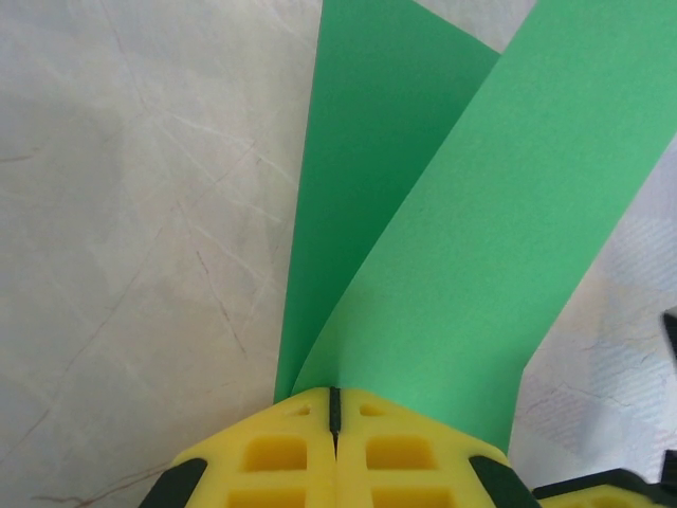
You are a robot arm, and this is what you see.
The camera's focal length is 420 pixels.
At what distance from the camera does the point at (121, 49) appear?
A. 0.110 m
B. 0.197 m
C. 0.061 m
C

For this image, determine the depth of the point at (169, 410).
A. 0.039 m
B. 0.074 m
B

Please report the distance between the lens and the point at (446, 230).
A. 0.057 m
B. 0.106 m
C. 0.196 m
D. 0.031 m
B

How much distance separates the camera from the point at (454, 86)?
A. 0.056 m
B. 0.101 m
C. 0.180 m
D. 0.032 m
B

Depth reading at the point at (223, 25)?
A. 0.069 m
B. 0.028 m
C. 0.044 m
A

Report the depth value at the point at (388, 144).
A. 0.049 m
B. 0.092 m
B

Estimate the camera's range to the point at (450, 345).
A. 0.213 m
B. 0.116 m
B

